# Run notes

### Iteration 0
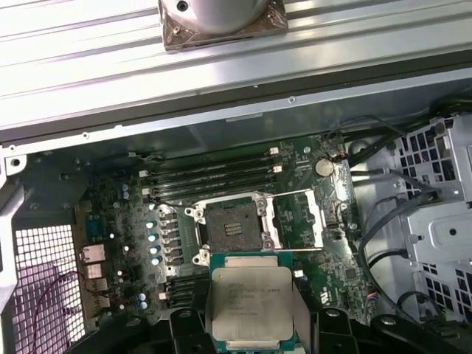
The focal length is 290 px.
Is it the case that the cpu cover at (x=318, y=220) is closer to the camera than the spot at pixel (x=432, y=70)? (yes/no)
no
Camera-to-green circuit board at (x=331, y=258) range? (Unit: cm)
roughly 32.8 cm
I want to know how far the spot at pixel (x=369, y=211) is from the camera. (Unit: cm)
roughly 34.3 cm
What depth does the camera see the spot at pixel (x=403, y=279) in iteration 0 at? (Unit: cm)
roughly 33.8 cm
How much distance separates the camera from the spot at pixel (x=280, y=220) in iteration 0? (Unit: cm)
roughly 33.2 cm

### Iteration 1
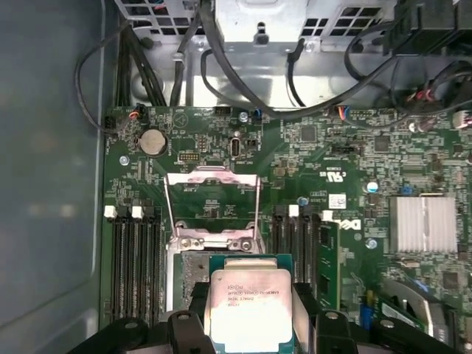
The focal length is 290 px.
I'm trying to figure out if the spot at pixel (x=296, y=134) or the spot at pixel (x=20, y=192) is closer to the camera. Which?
the spot at pixel (x=20, y=192)

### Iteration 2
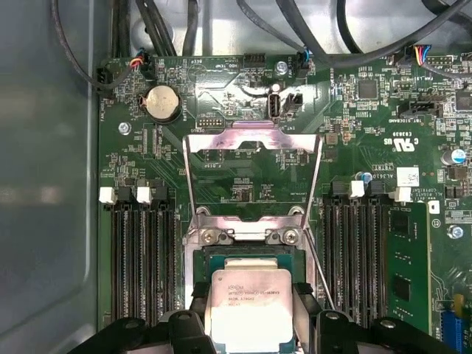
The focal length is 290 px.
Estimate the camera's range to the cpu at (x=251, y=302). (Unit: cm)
roughly 15.4 cm
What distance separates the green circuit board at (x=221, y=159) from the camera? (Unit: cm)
roughly 17.4 cm

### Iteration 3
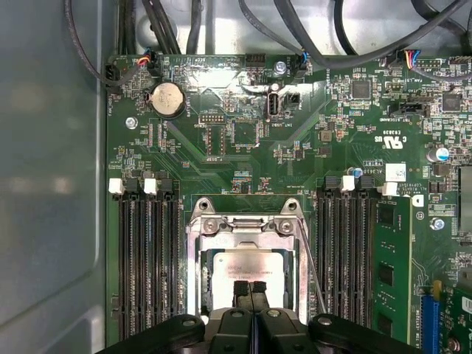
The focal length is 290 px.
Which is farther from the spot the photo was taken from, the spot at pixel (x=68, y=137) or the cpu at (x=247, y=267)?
the cpu at (x=247, y=267)
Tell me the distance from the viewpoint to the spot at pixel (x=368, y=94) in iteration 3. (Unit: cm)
roughly 18.5 cm
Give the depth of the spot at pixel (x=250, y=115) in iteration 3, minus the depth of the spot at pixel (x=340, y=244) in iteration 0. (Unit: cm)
-14.3 cm

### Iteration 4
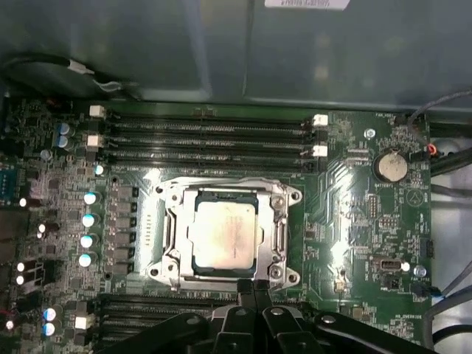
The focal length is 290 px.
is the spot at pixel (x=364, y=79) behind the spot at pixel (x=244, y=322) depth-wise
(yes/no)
yes
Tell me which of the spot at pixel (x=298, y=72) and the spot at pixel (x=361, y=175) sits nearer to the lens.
the spot at pixel (x=298, y=72)
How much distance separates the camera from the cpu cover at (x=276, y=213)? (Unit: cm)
roughly 19.6 cm

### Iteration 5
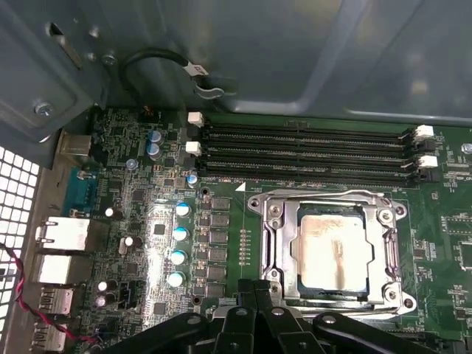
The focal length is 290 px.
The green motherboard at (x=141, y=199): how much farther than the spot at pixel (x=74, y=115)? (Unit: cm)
roughly 3.9 cm
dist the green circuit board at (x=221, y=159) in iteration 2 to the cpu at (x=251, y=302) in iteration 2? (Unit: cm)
roughly 8.1 cm
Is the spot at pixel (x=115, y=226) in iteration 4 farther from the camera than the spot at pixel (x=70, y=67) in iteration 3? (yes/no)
yes
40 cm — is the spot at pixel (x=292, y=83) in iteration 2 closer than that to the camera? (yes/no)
yes
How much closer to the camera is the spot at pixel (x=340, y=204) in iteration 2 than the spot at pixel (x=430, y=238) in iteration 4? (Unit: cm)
3.5 cm
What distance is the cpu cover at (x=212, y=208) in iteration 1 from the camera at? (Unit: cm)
roughly 22.9 cm
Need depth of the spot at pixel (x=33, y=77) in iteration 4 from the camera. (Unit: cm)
roughly 17.3 cm
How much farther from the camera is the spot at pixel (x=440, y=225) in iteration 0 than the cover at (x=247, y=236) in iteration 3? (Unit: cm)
7.0 cm
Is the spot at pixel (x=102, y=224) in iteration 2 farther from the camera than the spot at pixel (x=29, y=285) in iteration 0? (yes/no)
no
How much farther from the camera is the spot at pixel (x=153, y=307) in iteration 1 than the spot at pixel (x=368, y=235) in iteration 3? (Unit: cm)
4.3 cm
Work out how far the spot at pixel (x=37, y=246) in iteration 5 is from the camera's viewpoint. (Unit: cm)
roughly 15.0 cm
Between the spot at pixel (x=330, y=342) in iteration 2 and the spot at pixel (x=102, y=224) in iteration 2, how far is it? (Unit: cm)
roughly 13.6 cm
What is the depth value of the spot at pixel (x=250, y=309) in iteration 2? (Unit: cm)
roughly 15.4 cm
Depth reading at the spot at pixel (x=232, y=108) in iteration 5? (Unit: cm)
roughly 20.3 cm
